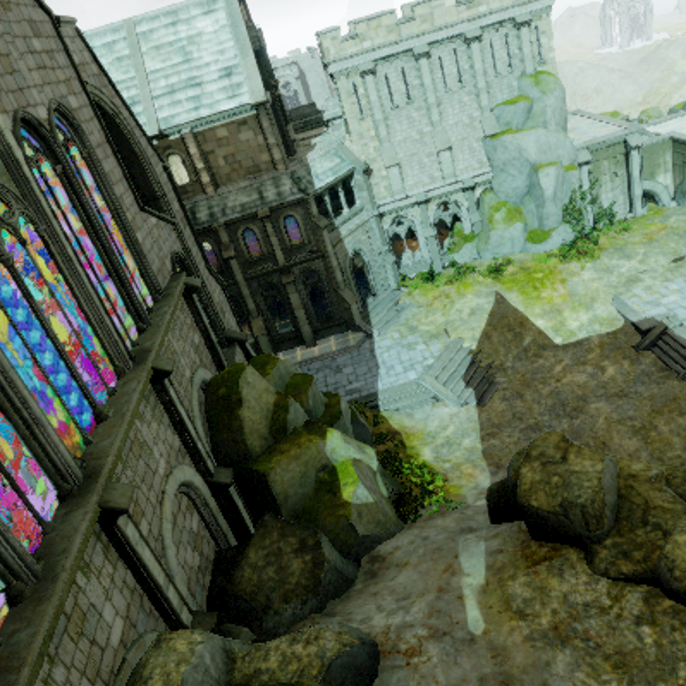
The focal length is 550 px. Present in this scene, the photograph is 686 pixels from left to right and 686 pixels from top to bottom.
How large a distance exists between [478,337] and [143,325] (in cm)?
1932

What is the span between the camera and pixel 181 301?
20.5m

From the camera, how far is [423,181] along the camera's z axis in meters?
34.2

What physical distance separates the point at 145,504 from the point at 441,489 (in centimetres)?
1182

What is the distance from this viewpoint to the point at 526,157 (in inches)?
1265

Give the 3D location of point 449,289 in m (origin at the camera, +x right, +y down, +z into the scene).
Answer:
(6.89, -3.60, 35.05)

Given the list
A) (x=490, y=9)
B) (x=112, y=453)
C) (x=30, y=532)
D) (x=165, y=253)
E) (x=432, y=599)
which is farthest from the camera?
(x=490, y=9)

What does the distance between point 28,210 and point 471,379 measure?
22032 millimetres

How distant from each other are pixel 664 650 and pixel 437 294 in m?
25.9

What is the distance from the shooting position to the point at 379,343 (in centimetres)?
3324

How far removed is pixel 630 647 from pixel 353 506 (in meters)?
8.54

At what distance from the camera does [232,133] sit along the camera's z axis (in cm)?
2937

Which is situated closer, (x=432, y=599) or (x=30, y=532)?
(x=30, y=532)

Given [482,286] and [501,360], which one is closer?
[501,360]

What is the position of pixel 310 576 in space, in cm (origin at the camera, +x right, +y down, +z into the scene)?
(-83, 597, 1540)

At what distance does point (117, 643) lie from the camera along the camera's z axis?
38.0 ft

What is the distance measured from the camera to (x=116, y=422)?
13.4 meters

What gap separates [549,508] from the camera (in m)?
13.9

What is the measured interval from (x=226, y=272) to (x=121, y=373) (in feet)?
59.2

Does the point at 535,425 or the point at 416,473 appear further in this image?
the point at 535,425

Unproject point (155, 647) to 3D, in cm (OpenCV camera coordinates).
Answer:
(-350, 560, 1135)

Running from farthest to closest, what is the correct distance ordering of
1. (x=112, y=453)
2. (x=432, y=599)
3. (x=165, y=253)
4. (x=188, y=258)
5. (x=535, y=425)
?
(x=535, y=425) → (x=188, y=258) → (x=165, y=253) → (x=432, y=599) → (x=112, y=453)

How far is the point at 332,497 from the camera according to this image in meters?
18.4
